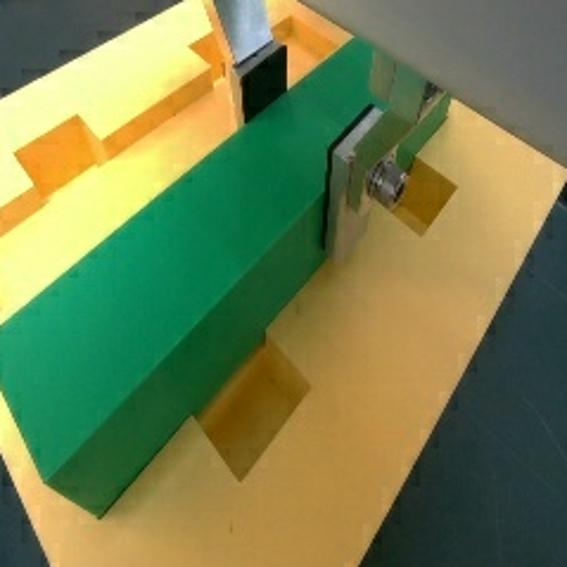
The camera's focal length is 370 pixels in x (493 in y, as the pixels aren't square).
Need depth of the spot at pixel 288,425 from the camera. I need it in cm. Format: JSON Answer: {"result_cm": 11.8}
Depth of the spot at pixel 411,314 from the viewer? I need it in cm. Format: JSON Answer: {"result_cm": 13.8}
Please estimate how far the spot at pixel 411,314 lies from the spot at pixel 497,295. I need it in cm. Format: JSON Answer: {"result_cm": 3.6}
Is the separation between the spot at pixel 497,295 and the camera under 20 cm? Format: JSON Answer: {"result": true}
